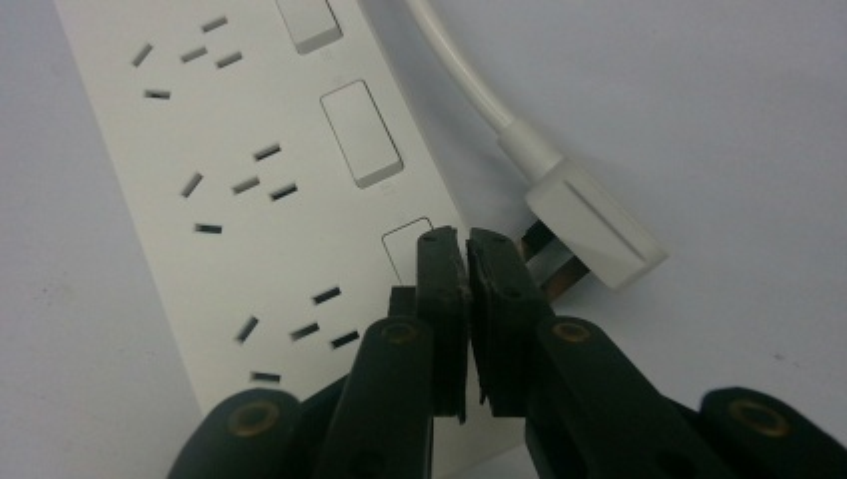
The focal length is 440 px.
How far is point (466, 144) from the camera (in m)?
0.143
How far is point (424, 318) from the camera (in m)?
0.074
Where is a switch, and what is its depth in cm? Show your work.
Location: (362, 136)
Endpoints: (340, 144), (383, 124)
Span in pixels = √((383 - 340)² + (144 - 124)²) = 47 px
Real span ≈ 1.3 cm
Distance = focal length · real span / span in pixels = 440 · 1.3 / 47 = 12.2 cm
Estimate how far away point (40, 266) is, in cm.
14.7
